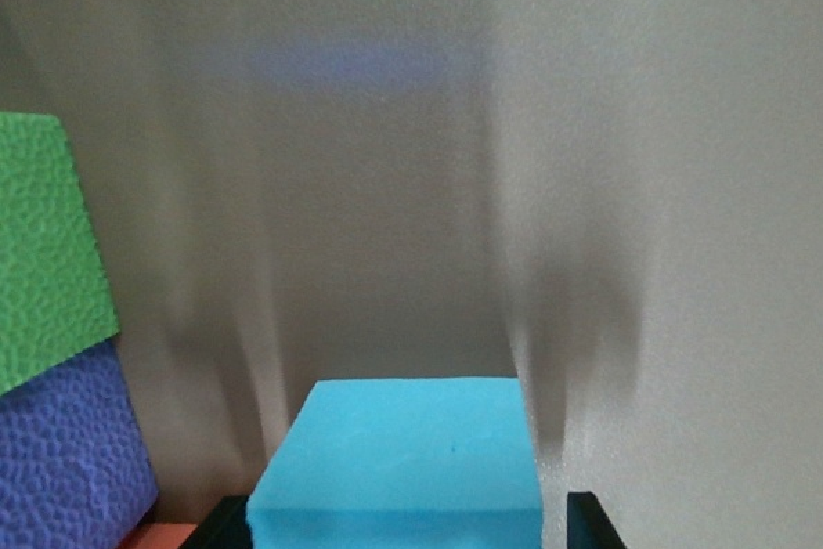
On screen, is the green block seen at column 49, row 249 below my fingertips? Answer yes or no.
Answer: no
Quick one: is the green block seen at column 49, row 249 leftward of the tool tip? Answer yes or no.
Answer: yes
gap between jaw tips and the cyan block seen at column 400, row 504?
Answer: approx. 58 millimetres
